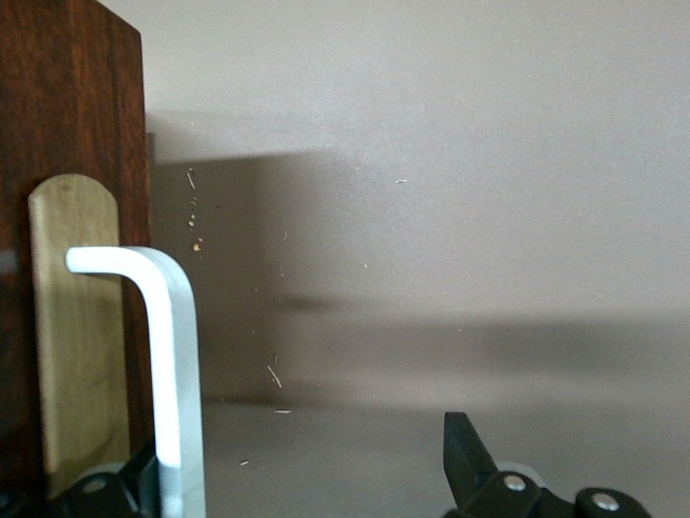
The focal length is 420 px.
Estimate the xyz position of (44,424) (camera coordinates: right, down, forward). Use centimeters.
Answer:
(-8.6, 4.5, 11.7)

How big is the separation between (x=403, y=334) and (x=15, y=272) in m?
0.196

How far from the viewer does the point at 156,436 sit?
116mm

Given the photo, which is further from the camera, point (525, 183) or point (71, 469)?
point (525, 183)

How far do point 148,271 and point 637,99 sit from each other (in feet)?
0.836

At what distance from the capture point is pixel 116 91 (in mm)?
151

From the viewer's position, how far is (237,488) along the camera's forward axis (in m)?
0.288

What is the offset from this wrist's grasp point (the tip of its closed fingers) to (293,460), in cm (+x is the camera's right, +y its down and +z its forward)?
(-2.6, 6.9, 11.4)

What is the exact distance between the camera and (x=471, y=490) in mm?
114

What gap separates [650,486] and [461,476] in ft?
0.619

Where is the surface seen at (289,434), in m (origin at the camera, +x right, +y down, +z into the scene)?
(-0.039, 0.114, 0.278)

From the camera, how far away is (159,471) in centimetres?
12.0

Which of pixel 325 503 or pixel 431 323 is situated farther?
pixel 325 503

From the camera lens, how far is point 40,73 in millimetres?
125

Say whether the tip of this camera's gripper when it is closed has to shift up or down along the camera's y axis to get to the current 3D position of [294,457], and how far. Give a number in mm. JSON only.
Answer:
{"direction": "down", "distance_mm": 67}

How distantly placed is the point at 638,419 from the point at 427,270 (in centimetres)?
14.5

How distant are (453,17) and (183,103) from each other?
6.99 inches

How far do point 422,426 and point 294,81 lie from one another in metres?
0.230

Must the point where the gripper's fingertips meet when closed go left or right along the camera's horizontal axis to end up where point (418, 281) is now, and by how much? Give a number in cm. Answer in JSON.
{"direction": "right", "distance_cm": 5.3}

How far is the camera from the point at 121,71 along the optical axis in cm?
15.3

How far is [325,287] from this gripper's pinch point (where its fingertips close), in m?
0.112

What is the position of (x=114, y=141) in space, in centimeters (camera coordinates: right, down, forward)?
(-8.4, -4.4, 14.9)

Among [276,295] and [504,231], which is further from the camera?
[276,295]

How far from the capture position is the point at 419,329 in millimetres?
256

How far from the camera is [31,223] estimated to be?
11.8 centimetres

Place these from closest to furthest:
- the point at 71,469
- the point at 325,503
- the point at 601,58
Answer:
the point at 71,469
the point at 601,58
the point at 325,503

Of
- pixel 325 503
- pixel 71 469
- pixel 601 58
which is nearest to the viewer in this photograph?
pixel 71 469
